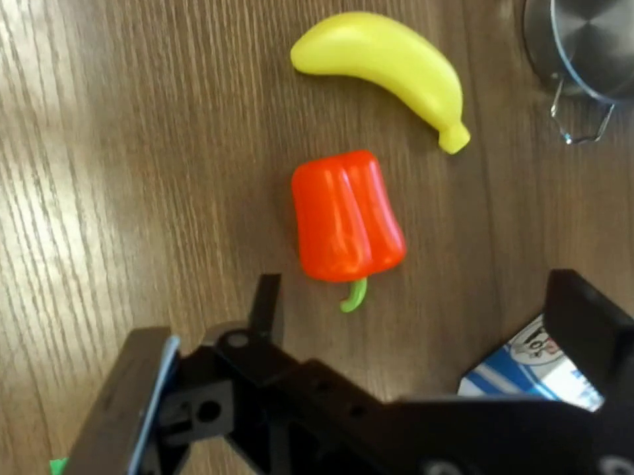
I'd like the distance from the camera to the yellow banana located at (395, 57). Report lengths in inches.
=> 8.5 inches
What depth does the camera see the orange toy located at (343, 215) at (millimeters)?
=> 220 millimeters
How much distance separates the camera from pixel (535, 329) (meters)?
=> 0.288 meters
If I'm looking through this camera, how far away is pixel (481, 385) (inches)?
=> 10.9 inches
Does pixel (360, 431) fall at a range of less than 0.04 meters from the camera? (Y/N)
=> N
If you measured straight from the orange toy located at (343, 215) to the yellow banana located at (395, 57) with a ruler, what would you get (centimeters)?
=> 7.4 centimeters
